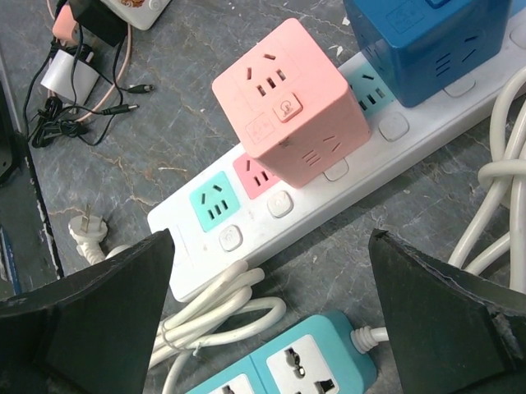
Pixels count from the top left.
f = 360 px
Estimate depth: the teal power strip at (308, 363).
198 mm
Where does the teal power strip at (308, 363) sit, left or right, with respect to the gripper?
right
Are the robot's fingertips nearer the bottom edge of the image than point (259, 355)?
no
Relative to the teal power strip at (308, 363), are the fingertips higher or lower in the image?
higher
